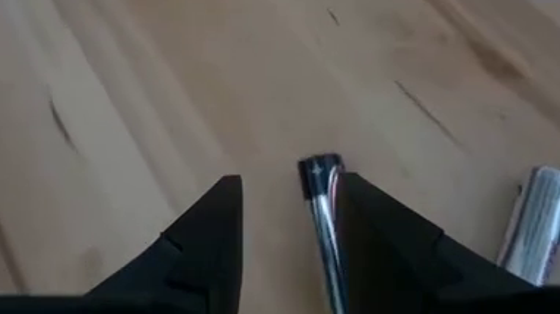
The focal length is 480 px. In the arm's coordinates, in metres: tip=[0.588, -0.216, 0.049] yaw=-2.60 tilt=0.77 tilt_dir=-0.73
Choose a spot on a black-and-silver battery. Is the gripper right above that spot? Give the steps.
Black-and-silver battery: at (549, 188)
Going straight down, the gripper lands at: (307, 221)
Offset right in the picture ≈ 0.067 m
Offset up in the picture ≈ 0.005 m
Picture right, in the arm's axes = (cos(yaw), sin(yaw)) = (cos(-2.60), sin(-2.60)) = (-0.857, -0.516)
Picture up, in the arm's axes = (-sin(yaw), cos(yaw)) = (0.516, -0.857)
Move = offset right × picture right + offset up × picture up = 0.067 × (-0.857, -0.516) + 0.005 × (0.516, -0.857) = (-0.055, -0.039) m
Goal = tip + move = (0.588, -0.216) + (-0.055, -0.039) = (0.533, -0.255) m
Distance to move = √((-0.055)² + (-0.039)²) = 0.067 m
Lined up (within 0.02 m)? 0.067 ≥ 0.02, so no
